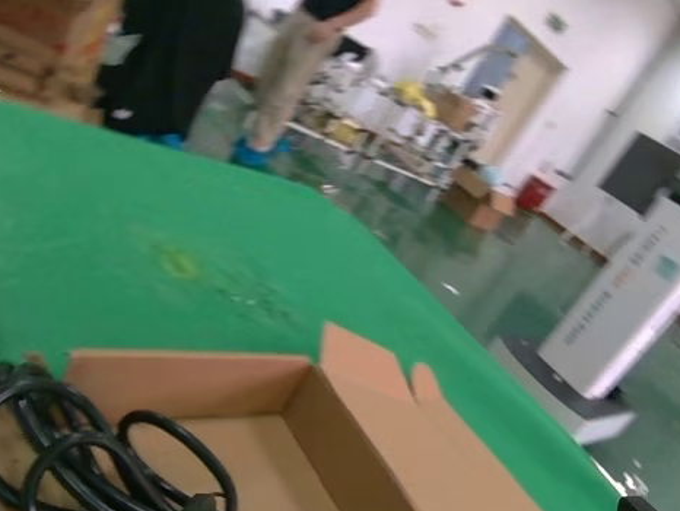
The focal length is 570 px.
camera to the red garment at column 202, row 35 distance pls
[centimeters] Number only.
not in view

Find any box wall. Give the pixel, then the depth in centimeters.
column 385, row 489, 37 centimeters

